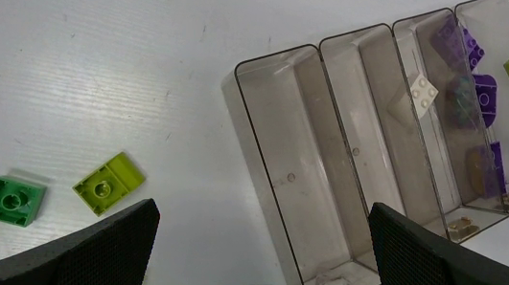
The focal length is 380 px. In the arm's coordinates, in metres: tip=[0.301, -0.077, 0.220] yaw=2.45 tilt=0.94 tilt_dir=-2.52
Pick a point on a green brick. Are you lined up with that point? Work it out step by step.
Green brick: at (12, 203)
Spot straight below the gripper: (197, 184)
Error right in the image ≈ -0.145 m
Error up in the image ≈ -0.014 m
Image right, in the arm's axes = (cos(yaw), sin(yaw)) = (cos(2.45), sin(2.45)) = (-0.770, 0.638)
Image up, in the arm's axes = (-sin(yaw), cos(yaw)) = (-0.638, -0.770)
Move = error right * image right + error up * image up = -0.145 * (-0.770, 0.638) + (-0.014) * (-0.638, -0.770) = (0.121, -0.082) m
Goal = tip + move = (0.301, -0.077) + (0.121, -0.082) = (0.422, -0.159) m
Length of the move = sqrt(0.121^2 + (-0.082)^2) = 0.146 m
Lined up (within 0.02 m)? 0.146 >= 0.02, so no
